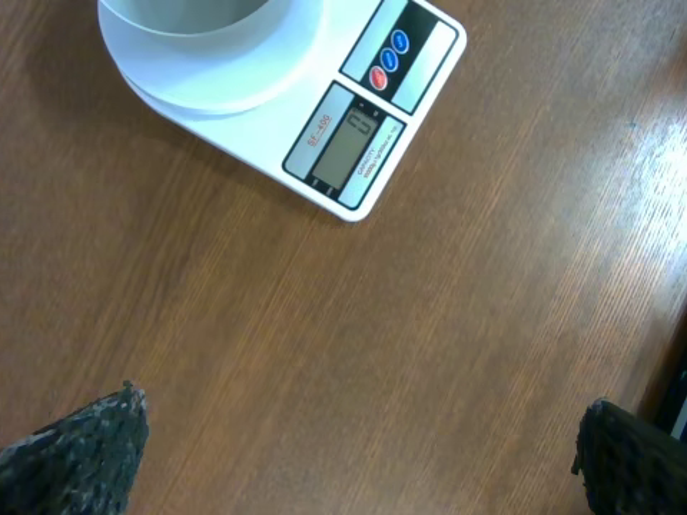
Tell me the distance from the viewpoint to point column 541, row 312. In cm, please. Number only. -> 29.9
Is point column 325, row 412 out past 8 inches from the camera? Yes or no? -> yes
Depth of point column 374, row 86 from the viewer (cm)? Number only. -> 30.1
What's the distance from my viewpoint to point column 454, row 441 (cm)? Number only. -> 29.4
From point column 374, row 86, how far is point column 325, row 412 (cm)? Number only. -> 21.4
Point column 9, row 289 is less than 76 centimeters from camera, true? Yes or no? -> yes
